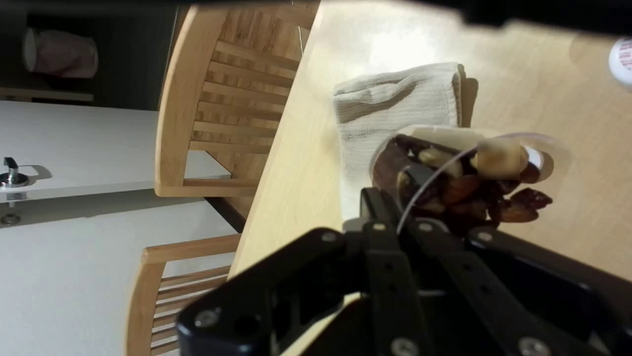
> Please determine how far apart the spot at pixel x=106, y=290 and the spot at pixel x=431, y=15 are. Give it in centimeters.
135.8 cm
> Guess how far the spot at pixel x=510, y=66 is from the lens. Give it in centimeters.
42.4 cm
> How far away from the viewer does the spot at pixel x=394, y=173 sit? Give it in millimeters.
170 mm
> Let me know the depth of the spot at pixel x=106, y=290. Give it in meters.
1.289 m
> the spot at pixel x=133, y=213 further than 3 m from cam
no
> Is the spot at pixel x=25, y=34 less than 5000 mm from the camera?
yes
